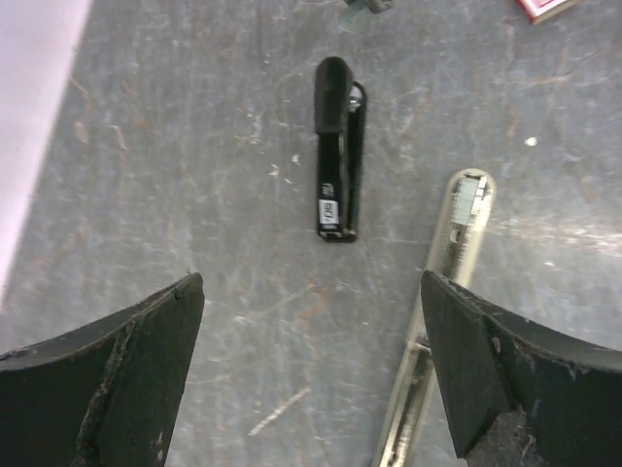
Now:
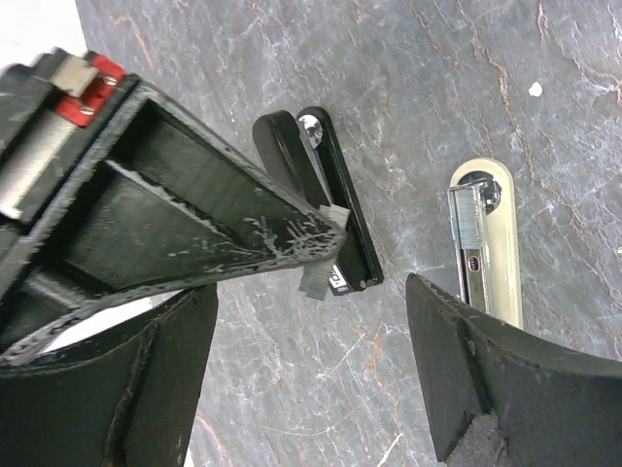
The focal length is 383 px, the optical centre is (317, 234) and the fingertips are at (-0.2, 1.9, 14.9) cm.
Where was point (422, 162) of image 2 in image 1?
[431, 159]
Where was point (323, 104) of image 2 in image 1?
[365, 86]
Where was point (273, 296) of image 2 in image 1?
[223, 228]
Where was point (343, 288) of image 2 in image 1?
[332, 226]
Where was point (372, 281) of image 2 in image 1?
[346, 238]
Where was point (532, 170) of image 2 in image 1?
[509, 192]
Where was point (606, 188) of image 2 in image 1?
[553, 219]
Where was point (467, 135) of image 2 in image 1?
[474, 153]
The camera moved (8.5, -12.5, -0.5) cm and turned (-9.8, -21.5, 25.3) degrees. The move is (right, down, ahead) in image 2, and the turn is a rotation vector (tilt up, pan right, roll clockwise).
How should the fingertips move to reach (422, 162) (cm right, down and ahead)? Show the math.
Same point in image 1: (431, 159)
Lens distortion: small
Corrected for the turn = (431, 159) rotated by (9.8, 21.5, -25.3) degrees = (550, -24)
Parallax in y = -24 − 162 = -186 px
Pixels from centre = -24 − 234 = -258 px
Depth = (focal length × move down − pixels from centre × move ahead) ÷ parallax = (383 × (-12.5) − (-258) × (-0.5)) ÷ (-186) = (-4787.5 − 129) ÷ (-186) = -4916.5 ÷ (-186) = 26.4 cm
Right of the camera = (x − centre x) × depth ÷ focal length = (422 − 317) × 26.4 ÷ 383 = 7.2 cm
Down from the camera = (y − centre y) × depth ÷ focal length = (162 − 234) × 26.4 ÷ 383 = -5.0 cm
From the fingertips = (right, down, depth) − fingertips = (7.2, -5.0, 26.4) − (-0.2, 1.9, 14.9) = (7.4, -6.9, 11.5) cm
Is that point where the fingertips would close? no
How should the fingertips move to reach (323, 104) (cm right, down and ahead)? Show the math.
Same point in image 1: (365, 86)
Lens distortion: small
Corrected for the turn = (365, 86) rotated by (9.8, 21.5, -25.3) degrees = (431, -56)
Parallax in y = -56 − 104 = -160 px
Pixels from centre = -56 − 234 = -290 px
Depth = (focal length × move down − pixels from centre × move ahead) ÷ parallax = (383 × (-12.5) − (-290) × (-0.5)) ÷ (-160) = (-4787.5 − 145) ÷ (-160) = -4932.5 ÷ (-160) = 30.8 cm
Right of the camera = (x − centre x) × depth ÷ focal length = (323 − 317) × 30.8 ÷ 383 = 0.5 cm
Down from the camera = (y − centre y) × depth ÷ focal length = (104 − 234) × 30.8 ÷ 383 = -10.5 cm
From the fingertips = (right, down, depth) − fingertips = (0.5, -10.5, 30.8) − (-0.2, 1.9, 14.9) = (0.7, -12.4, 15.9) cm
Is that point where the fingertips would close? no
